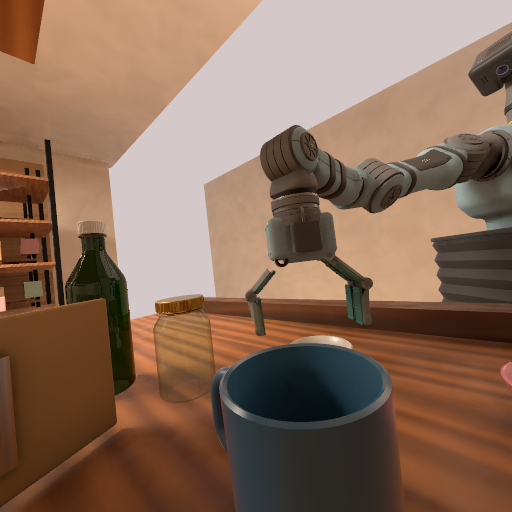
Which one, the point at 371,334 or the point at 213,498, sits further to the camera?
the point at 371,334

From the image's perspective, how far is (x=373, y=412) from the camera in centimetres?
8.4

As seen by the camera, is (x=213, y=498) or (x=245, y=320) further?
(x=245, y=320)

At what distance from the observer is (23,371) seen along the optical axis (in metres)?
0.17

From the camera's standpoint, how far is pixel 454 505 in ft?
0.42

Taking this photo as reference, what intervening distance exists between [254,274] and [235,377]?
4826mm

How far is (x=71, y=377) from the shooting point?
196 mm

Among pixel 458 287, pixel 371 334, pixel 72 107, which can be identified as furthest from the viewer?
pixel 72 107

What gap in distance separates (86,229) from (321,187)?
0.32 meters

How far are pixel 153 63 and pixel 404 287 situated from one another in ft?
12.60

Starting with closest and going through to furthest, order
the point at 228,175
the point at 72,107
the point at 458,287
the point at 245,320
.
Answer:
the point at 245,320, the point at 458,287, the point at 72,107, the point at 228,175

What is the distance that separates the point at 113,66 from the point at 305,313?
308.9 cm

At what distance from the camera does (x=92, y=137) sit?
11.343 feet

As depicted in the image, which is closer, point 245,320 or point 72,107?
point 245,320

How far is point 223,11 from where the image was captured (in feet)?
6.42

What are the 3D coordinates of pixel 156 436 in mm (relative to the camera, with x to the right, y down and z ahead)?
(-88, 159, 210)

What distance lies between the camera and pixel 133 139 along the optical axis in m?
3.62

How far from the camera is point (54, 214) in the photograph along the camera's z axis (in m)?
2.45

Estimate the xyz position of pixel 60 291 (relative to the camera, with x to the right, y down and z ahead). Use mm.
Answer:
(-1981, 360, 2420)

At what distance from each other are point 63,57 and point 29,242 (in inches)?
75.52

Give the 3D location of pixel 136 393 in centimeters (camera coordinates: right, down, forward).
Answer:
(-14.6, 16.8, 29.2)

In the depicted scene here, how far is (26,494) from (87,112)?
152.83 inches

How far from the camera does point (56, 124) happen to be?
10.143 ft
